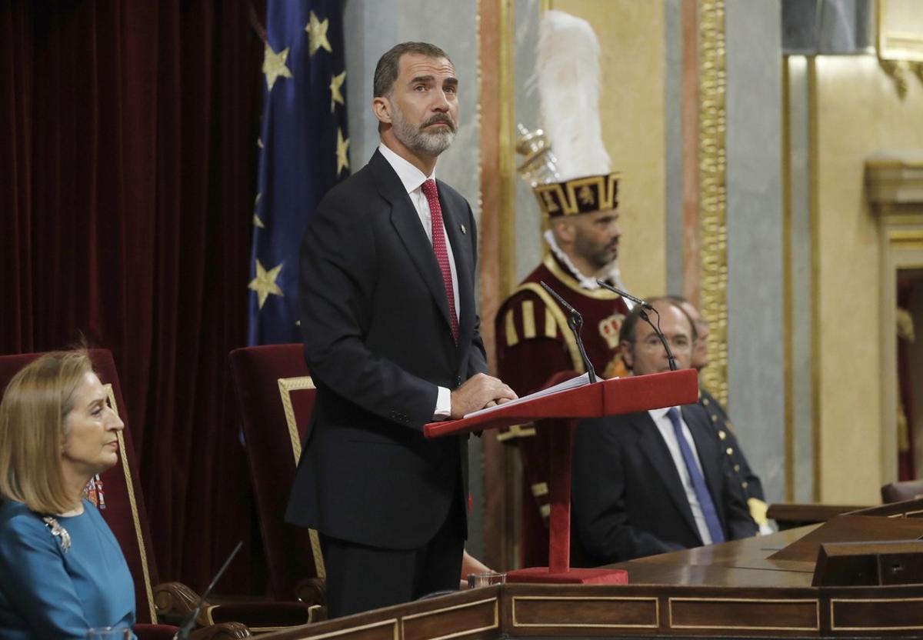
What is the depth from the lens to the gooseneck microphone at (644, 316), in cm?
541.8
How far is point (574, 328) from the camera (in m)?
5.24
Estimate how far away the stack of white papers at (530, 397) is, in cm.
523.0
